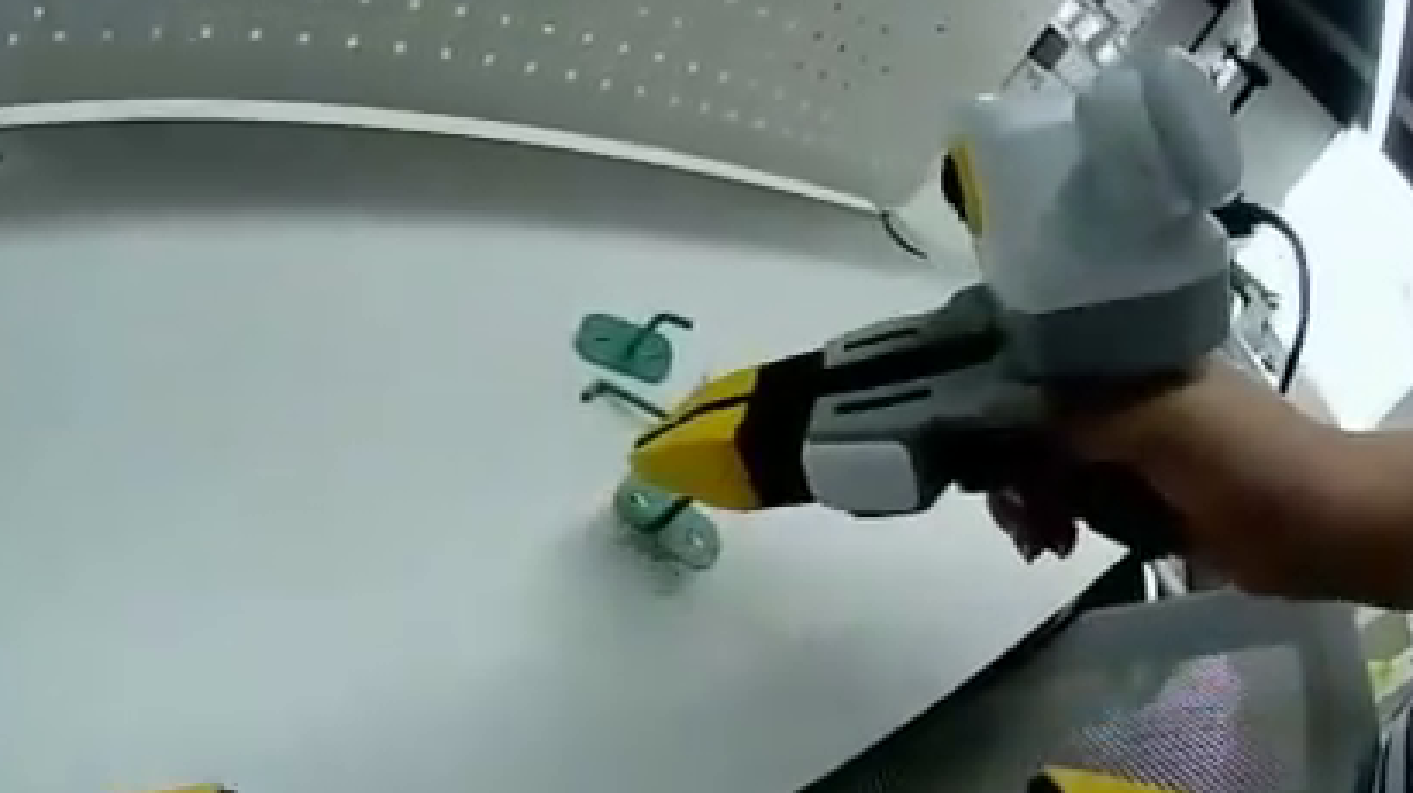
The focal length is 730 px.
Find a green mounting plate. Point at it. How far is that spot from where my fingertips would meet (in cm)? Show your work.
Where the fingertips would meet: pixel (616, 731), depth ≈ 12.4 cm
Green mounting plate: pixel (680, 536), depth ≈ 27.4 cm
Ahead = object depth - fingertip depth = 27.4 - 12.4 = 15.0 cm
Right of the fingertips ≈ 2.1 cm
Down from the fingertips ≈ -1.8 cm
Total distance = √(ahead² + right² + down²) = √(15.0² + 2.1² + (-1.8)²) = 15.3 cm
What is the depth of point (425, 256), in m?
0.31
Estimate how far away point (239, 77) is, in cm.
29.6
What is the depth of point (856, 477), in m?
0.18
